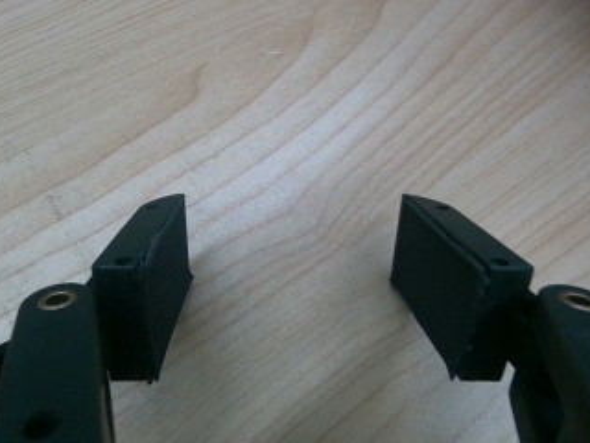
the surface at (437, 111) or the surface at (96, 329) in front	The surface at (96, 329)
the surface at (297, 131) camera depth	13 centimetres
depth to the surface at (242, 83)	14 centimetres
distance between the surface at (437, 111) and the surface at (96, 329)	13 centimetres
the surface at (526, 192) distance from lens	13 centimetres
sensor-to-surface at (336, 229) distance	12 centimetres
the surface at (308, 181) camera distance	12 centimetres
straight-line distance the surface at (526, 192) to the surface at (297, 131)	7 centimetres
